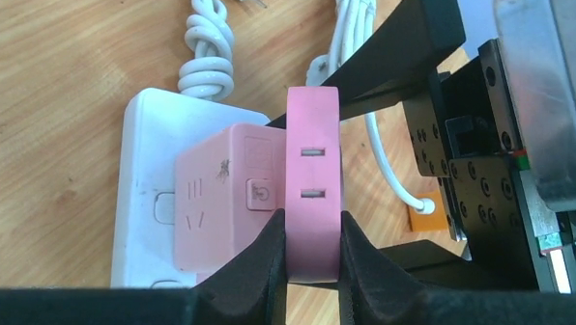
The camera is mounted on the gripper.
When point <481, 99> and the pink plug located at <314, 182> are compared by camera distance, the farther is point <481, 99>.
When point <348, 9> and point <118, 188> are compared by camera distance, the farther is point <348, 9>.
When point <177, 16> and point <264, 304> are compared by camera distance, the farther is point <177, 16>.
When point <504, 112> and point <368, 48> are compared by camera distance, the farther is point <368, 48>.
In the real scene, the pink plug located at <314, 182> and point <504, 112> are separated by 60 mm, point to point.
